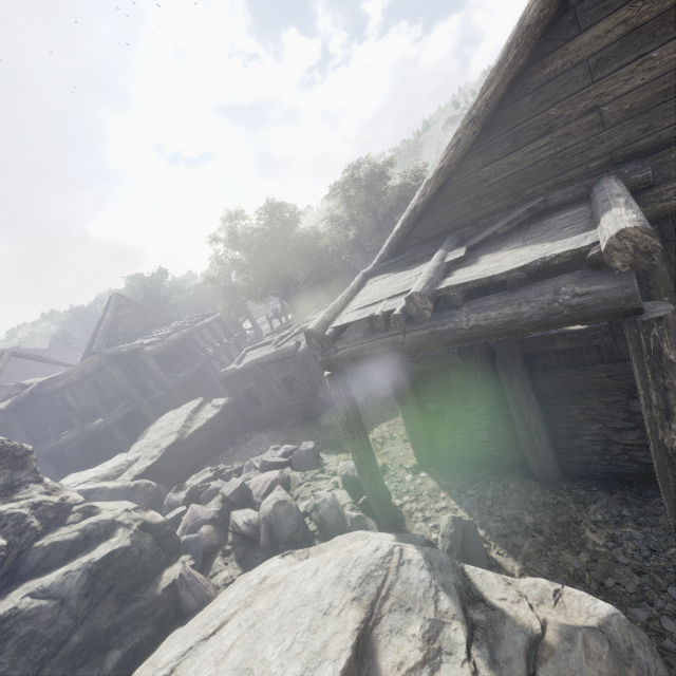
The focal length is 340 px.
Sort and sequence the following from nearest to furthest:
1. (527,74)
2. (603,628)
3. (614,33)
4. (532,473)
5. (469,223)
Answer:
(603,628) → (614,33) → (527,74) → (469,223) → (532,473)

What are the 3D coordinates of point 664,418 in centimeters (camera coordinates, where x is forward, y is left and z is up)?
(349, -337, -83)

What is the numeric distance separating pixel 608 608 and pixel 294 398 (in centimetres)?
1144

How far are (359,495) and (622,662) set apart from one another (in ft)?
17.0

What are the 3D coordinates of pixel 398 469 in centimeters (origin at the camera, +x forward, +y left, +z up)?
(854, -153, -332)

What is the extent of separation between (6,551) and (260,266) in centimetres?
2768

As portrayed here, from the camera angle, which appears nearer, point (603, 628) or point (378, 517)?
point (603, 628)

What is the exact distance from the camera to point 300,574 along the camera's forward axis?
15.4 ft

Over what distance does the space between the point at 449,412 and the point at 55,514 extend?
8054 millimetres

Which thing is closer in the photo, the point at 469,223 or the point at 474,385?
the point at 469,223

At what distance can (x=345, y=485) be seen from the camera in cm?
804

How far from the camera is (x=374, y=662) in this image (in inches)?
139

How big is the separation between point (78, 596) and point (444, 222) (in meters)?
8.68

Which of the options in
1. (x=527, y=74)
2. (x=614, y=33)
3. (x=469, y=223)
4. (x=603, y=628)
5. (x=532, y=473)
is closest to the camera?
(x=603, y=628)

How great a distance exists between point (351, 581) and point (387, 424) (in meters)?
7.00

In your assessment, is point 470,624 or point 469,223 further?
point 469,223

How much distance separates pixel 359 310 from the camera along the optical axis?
19.9 ft

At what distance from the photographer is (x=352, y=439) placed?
21.5 feet

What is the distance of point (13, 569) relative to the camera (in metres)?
5.27

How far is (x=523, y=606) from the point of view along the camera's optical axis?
3.76m

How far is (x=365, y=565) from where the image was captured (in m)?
4.24

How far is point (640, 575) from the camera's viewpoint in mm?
4641

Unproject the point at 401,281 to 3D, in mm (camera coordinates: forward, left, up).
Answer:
(5871, -1110, 982)
